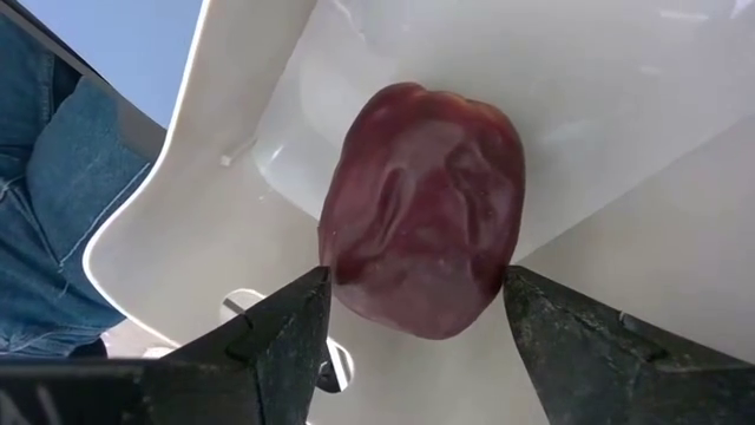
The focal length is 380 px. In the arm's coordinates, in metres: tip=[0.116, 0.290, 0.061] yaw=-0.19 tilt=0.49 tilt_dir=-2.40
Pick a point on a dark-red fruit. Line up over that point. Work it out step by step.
Dark-red fruit: pixel (421, 207)
Spot straight below the gripper: (418, 271)
Gap right in the picture ≈ -0.003 m
Gap up in the picture ≈ 0.015 m
Picture right, in the arm's axes = (cos(yaw), sin(yaw)) = (cos(-0.19), sin(-0.19)) = (0.982, -0.189)
Picture up, in the arm's axes = (-sin(yaw), cos(yaw)) = (0.189, 0.982)
Move = gap right × picture right + gap up × picture up = -0.003 × (0.982, -0.189) + 0.015 × (0.189, 0.982) = (0.000, 0.015) m
Goal = tip + move = (0.116, 0.290) + (0.000, 0.015) = (0.116, 0.305) m
Length of the move = √(0.000² + 0.015²) = 0.015 m
Lined up before the move (within 0.02 m)? 0.015 < 0.02, so yes
